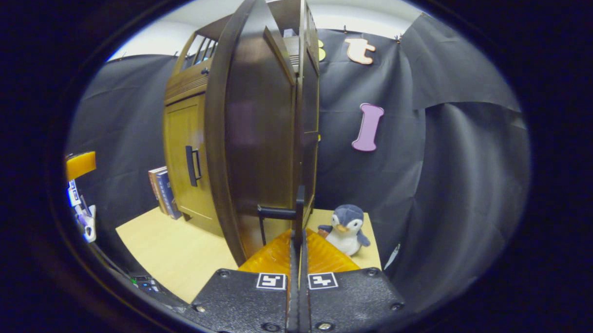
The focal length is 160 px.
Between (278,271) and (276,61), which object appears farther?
(276,61)

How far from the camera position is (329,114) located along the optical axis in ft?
2.639

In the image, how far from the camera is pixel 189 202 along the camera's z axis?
50.1cm

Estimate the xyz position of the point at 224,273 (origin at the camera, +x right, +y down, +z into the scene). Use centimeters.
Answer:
(-3.9, 6.5, 5.8)

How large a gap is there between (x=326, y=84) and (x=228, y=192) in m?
0.891

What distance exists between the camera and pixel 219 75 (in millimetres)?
73

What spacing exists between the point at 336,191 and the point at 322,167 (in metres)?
0.192

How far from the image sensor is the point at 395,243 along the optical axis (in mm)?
788

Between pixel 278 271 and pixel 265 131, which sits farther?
pixel 265 131

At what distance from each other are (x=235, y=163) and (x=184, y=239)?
0.656 meters

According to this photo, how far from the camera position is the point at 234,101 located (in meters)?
0.091

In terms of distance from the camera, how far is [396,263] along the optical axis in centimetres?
63.4

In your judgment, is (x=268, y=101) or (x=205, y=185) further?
(x=205, y=185)

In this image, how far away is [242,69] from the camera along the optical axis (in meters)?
0.092

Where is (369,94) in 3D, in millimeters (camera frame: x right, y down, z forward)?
(418, -475, 741)

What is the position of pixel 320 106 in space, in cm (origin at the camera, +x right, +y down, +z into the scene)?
(13.2, -37.7, 80.0)

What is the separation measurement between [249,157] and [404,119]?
3.174 feet

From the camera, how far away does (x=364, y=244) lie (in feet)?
1.255

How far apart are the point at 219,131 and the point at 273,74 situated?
5.09 inches

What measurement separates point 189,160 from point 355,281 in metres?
0.495

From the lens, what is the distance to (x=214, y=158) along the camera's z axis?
0.087 metres

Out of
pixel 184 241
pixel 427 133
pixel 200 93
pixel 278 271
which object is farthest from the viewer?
pixel 427 133

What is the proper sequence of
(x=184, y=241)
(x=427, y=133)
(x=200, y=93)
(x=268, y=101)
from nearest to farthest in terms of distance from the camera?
(x=268, y=101) → (x=200, y=93) → (x=184, y=241) → (x=427, y=133)
